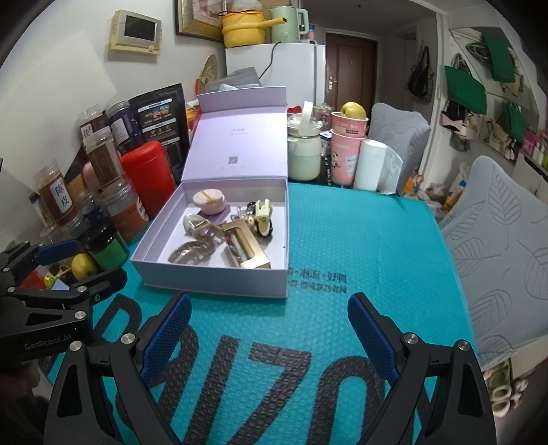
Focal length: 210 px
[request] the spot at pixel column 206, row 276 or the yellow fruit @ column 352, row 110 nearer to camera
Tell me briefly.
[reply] That would be the spot at pixel column 206, row 276.
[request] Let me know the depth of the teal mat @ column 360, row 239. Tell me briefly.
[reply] Approximately 13.5 in.
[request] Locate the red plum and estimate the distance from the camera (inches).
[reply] I don't see any red plum in this image.
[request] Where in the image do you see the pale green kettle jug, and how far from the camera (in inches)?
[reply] column 304, row 154, 17.7 in
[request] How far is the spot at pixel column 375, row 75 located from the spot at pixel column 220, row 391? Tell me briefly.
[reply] The distance is about 161.1 in.
